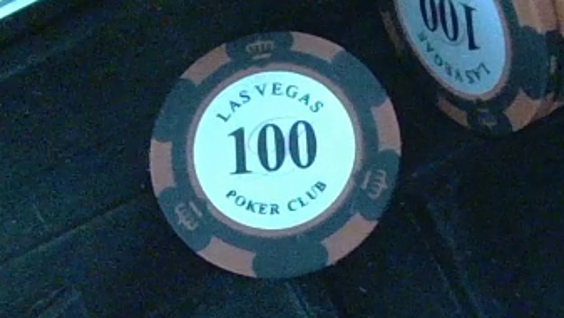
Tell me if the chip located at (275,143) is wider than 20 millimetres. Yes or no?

yes

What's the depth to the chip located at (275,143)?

Roughly 4.0 inches from the viewpoint.

